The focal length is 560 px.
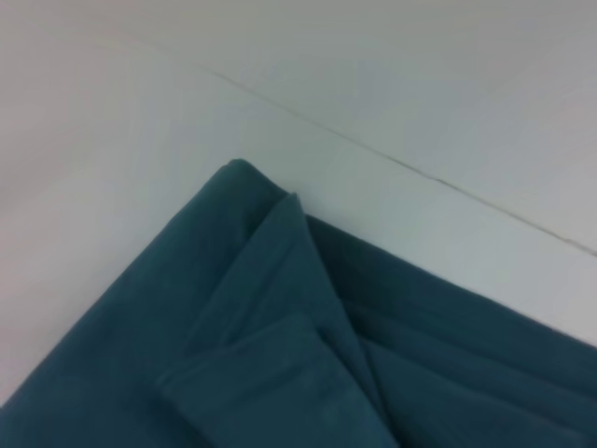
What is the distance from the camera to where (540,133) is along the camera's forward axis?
36.7 centimetres

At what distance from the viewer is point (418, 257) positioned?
1.011ft

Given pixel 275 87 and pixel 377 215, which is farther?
pixel 275 87

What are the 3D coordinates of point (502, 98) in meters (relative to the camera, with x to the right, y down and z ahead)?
(0.135, -0.087, 0.390)

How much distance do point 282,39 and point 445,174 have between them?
0.580 feet

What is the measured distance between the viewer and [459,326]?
11.07 inches

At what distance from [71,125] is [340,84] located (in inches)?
7.26

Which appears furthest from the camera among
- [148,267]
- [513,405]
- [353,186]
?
[353,186]

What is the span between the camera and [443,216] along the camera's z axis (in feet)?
1.069

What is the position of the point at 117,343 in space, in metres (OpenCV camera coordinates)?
(-0.089, 0.056, 0.270)

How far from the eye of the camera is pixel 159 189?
0.342 meters

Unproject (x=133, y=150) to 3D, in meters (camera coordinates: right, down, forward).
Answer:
(-0.109, -0.048, 0.363)

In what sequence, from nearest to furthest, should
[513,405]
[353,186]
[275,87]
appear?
[513,405] → [353,186] → [275,87]

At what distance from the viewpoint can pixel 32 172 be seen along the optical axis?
35.2 cm

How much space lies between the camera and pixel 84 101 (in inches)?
15.48

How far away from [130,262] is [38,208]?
72 mm

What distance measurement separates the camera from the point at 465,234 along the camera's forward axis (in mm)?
317

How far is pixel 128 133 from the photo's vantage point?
0.373 metres

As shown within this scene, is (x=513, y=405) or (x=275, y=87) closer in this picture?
(x=513, y=405)

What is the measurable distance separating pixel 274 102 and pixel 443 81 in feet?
0.396

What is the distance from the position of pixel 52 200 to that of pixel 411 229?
21.1 cm

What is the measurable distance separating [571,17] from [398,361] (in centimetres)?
33.7
